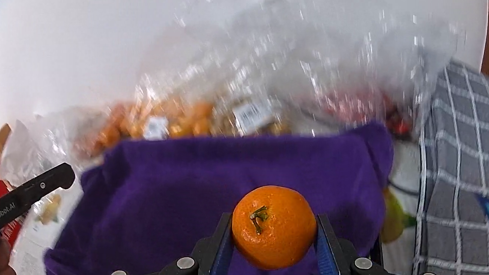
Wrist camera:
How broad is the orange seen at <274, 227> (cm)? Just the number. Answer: 3.8
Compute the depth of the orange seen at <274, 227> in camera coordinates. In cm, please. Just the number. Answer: 9.4
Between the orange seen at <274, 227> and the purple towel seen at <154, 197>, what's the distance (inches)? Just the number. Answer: 8.2
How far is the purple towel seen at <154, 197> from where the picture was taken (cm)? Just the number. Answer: 24.6
